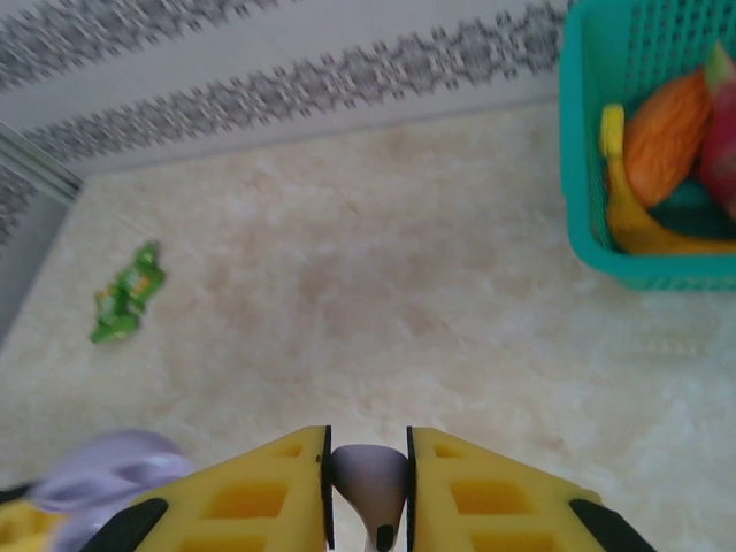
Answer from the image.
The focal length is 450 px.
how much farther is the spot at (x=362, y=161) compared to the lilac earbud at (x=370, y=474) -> 44.0 centimetres.
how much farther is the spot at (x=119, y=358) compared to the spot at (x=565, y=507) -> 47.6 centimetres.
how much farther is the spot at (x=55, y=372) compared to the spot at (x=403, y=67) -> 9.8 centimetres.
